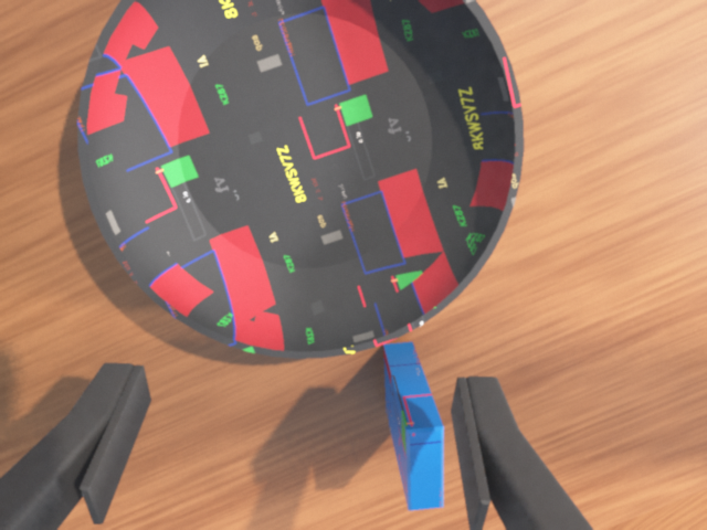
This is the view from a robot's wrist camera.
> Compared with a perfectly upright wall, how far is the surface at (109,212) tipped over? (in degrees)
11
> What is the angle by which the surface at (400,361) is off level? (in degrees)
90
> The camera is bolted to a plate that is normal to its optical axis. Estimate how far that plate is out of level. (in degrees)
22
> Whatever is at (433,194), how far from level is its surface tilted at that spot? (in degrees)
31
